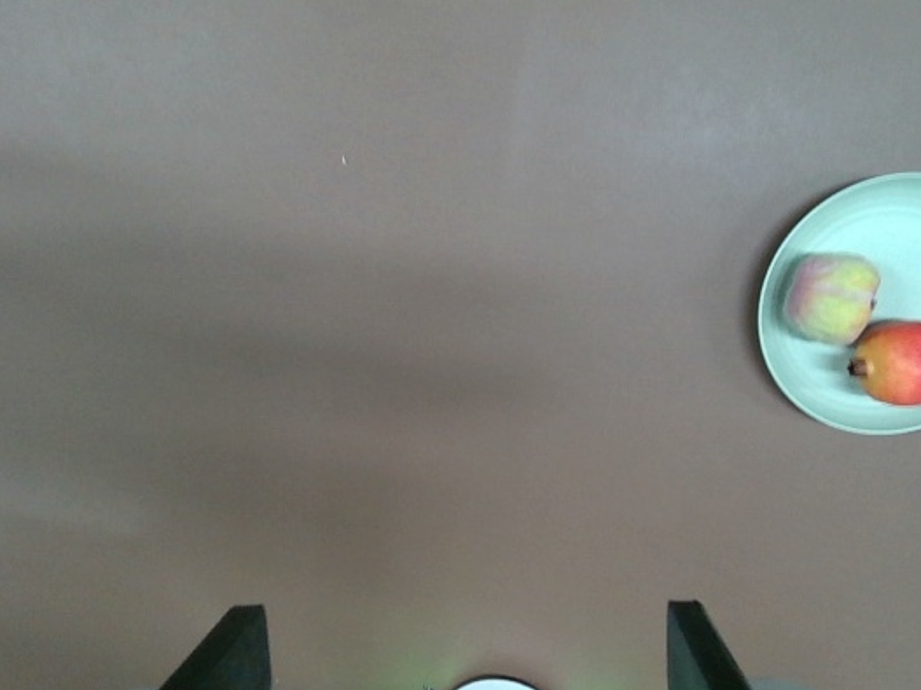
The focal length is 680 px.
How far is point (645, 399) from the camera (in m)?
0.64
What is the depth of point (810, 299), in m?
0.55
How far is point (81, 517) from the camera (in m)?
0.74
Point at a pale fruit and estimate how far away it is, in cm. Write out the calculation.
Location: (832, 292)
Edge pixels: (821, 340), (842, 253)
Apparent size = sqrt((842 - 821)**2 + (340 - 253)**2) = 89 px
Actual size ~ 7.2 cm
Depth = focal length * actual size / apparent size = 680 * 7.2 / 89 = 55.0 cm
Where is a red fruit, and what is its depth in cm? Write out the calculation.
Location: (906, 362)
Edge pixels: (906, 322), (906, 404)
Apparent size = 404 - 322 = 82 px
Actual size ~ 6.6 cm
Depth = focal length * actual size / apparent size = 680 * 6.6 / 82 = 54.7 cm
